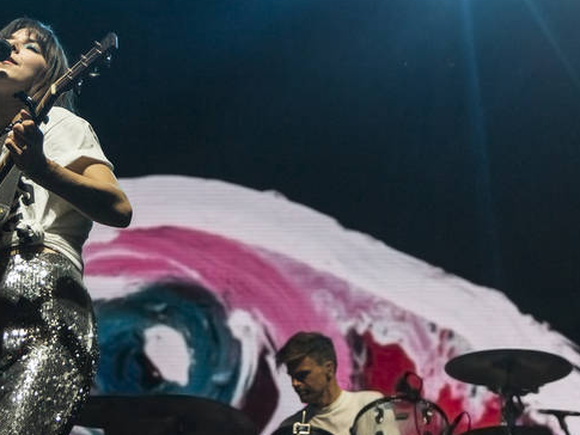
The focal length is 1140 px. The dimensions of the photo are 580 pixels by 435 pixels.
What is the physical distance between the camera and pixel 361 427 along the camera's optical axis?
553 centimetres

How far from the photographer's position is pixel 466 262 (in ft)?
21.1

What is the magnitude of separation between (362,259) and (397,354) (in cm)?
57

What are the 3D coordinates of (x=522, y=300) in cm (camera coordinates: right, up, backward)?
(130, -46, -634)

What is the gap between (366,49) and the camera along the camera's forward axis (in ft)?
22.5

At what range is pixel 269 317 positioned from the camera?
6.35 m

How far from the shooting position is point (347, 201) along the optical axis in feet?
21.7

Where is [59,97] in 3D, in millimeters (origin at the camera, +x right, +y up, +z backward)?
(-659, 344, -3272)

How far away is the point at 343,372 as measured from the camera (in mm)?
6261

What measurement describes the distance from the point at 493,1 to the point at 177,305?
2.66 meters

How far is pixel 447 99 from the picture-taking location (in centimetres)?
673

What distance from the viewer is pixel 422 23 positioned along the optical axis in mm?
6878

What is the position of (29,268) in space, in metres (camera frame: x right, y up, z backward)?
(-0.68, -0.13, -3.00)

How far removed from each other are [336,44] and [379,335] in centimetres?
180

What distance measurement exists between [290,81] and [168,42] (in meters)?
0.79

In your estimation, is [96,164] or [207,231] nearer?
[96,164]

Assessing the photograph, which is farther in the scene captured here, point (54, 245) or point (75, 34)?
point (75, 34)

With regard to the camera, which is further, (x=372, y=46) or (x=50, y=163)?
(x=372, y=46)

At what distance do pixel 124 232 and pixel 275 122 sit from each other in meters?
1.09

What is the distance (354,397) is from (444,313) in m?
0.72

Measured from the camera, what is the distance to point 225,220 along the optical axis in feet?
21.6
